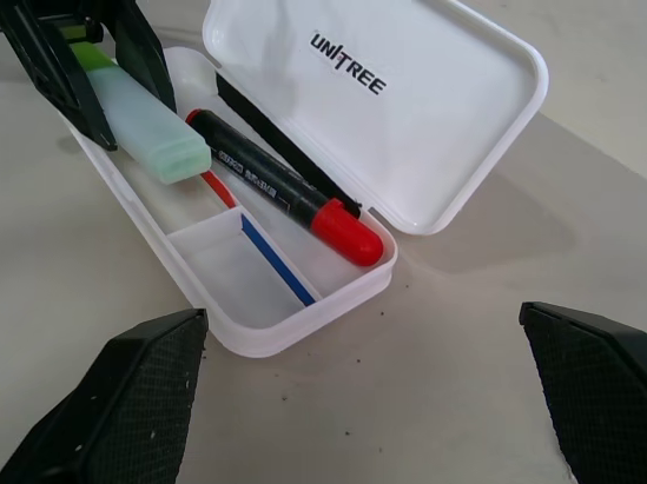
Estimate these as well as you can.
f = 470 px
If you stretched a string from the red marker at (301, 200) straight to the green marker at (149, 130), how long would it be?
It's about 73 mm.
